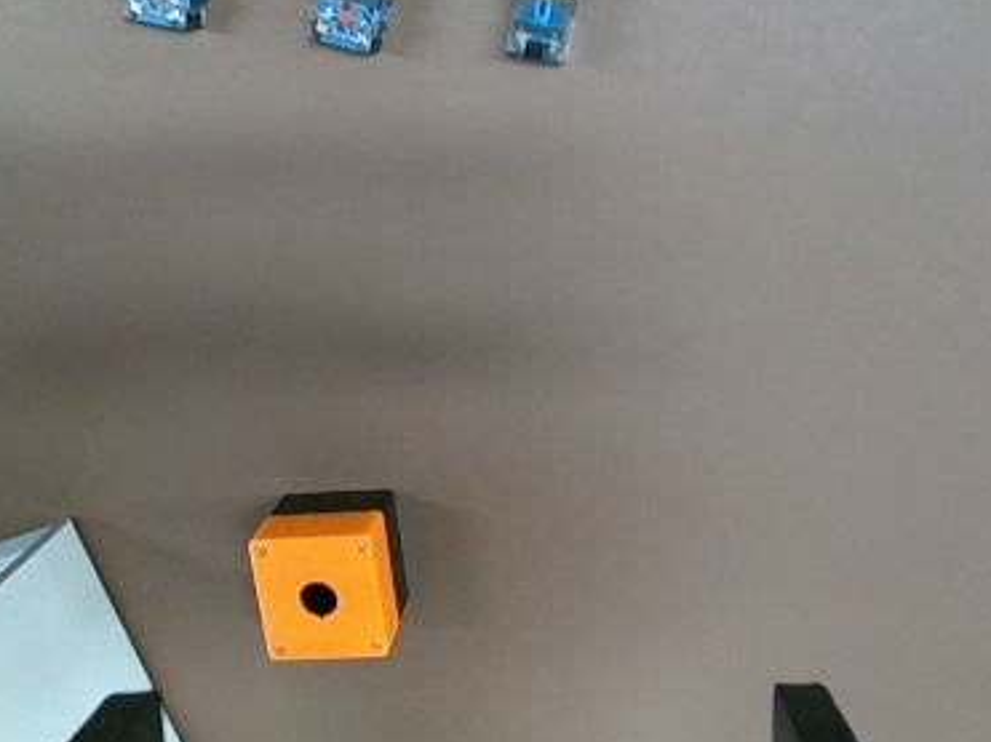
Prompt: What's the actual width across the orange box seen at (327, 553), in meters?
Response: A gripper closing on the orange box seen at (327, 553) needs an opening of about 0.084 m.

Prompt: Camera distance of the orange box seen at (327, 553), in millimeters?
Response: The z-distance from the camera to the orange box seen at (327, 553) is 579 mm.

